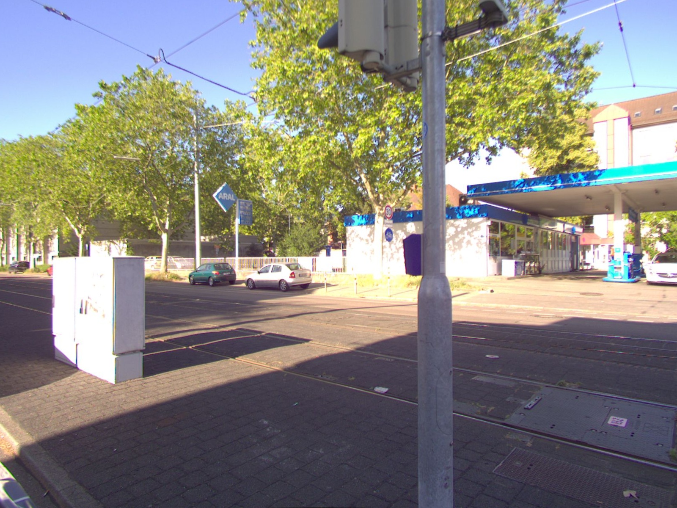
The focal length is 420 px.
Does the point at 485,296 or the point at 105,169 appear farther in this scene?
the point at 105,169

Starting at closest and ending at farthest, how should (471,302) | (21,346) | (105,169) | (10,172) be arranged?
1. (21,346)
2. (471,302)
3. (105,169)
4. (10,172)

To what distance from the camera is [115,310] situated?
456cm

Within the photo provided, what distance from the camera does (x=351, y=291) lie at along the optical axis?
2008cm

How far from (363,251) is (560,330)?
20.3m

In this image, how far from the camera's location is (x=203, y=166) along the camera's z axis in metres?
34.8

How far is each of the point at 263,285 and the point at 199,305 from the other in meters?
9.48

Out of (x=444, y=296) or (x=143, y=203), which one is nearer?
(x=444, y=296)

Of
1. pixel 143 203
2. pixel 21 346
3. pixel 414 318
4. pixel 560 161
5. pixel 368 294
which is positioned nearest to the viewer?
pixel 21 346

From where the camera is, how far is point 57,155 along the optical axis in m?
45.0

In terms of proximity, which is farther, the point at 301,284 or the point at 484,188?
the point at 484,188

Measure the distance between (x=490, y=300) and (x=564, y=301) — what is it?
2355 mm

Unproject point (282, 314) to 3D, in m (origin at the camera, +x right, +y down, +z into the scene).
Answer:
(-1.39, 1.45, 10.30)

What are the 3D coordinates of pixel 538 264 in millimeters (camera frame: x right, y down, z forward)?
(12575, 659, 27234)

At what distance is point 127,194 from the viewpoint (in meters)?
35.1

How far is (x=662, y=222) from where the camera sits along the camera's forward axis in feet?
125

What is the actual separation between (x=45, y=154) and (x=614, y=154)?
6177 cm

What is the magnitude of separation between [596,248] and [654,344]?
49.3m

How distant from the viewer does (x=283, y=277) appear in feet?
69.7

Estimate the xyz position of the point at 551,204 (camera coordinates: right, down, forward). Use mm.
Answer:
(13318, -3024, 27093)

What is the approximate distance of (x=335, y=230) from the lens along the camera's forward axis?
63631 millimetres

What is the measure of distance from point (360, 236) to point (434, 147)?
26462mm

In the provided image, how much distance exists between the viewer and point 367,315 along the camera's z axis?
1036cm
